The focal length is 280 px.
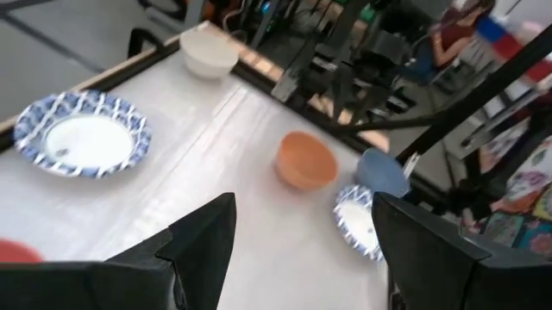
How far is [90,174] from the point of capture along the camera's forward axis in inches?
16.87

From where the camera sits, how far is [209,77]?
2.513 ft

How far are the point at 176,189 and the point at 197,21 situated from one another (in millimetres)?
2251

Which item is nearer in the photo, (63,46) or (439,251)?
(439,251)

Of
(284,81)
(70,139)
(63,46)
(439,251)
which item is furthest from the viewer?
(63,46)

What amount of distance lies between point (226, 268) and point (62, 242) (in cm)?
41.9

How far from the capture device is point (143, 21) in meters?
2.231

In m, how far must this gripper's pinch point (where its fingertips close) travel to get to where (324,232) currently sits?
0.559

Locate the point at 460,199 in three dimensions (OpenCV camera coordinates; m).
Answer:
(0.597, 0.137, 0.911)

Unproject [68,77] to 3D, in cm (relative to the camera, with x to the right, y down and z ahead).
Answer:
(-118.0, -45.0, 155.1)

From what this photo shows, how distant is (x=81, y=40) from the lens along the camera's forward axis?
1.781m

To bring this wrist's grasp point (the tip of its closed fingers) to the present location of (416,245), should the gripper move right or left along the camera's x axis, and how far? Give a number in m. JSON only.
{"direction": "right", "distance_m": 0.028}

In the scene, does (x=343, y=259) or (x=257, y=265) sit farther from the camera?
(x=343, y=259)

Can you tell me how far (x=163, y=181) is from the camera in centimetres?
52.4

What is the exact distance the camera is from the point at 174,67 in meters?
0.749

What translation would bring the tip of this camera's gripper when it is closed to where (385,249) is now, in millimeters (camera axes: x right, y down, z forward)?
(27, 12, -14)

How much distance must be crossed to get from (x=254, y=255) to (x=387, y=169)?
477 millimetres

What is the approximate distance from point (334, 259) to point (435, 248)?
22.65 inches

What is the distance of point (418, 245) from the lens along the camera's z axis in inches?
3.02

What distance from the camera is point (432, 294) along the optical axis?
7.2 centimetres

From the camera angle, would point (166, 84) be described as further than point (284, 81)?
No

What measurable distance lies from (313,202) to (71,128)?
52.0cm

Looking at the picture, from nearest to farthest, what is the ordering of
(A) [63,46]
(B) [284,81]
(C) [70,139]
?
1. (C) [70,139]
2. (B) [284,81]
3. (A) [63,46]

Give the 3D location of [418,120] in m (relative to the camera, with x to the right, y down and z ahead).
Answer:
(0.396, -0.104, 0.785)

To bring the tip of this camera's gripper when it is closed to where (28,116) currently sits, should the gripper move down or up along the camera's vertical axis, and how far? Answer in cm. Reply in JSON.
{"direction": "up", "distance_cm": 8.5}

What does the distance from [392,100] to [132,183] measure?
1.536ft

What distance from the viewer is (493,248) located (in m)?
0.063
